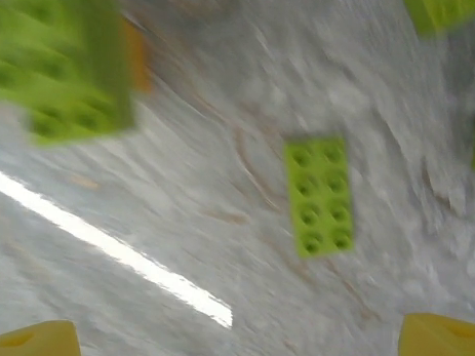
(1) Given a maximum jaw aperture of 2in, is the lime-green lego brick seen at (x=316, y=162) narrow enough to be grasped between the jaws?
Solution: yep
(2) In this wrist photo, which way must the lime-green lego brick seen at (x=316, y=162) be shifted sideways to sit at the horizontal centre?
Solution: left
